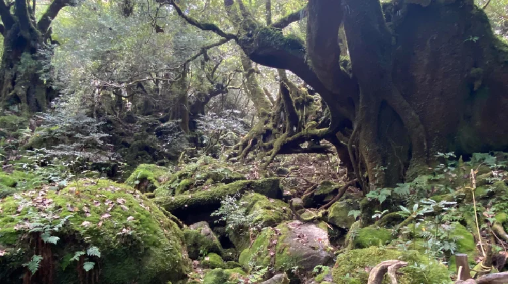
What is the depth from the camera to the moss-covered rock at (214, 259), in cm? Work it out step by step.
Edges: (200, 262), (224, 262)
True span across the view: about 37.8 cm
Apparent span = 224 - 200 = 24 px
Focal length: about 310 px
Depth = focal length * true span / apparent span = 310 * 37.8 / 24 = 488.2 cm
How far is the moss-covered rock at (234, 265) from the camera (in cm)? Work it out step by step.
Edges: (225, 266), (240, 265)
True span across the view: about 25.1 cm
Apparent span = sqrt((240 - 225)^2 + (266 - 265)^2) = 15 px
Depth = focal length * true span / apparent span = 310 * 25.1 / 15 = 518.7 cm
